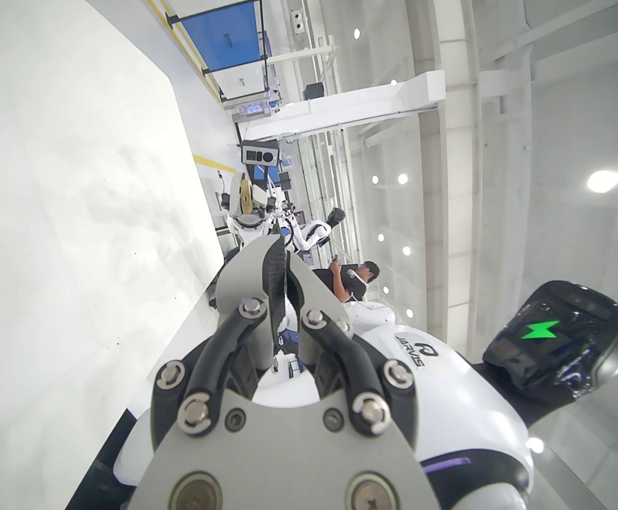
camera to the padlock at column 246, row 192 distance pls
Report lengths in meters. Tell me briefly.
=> About 0.299 m from the camera.
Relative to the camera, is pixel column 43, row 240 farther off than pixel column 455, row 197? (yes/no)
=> No
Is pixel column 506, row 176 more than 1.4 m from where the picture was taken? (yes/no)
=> Yes
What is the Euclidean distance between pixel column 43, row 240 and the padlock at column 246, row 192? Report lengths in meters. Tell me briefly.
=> Roughly 0.222 m.
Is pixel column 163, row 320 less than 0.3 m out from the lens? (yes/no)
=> No
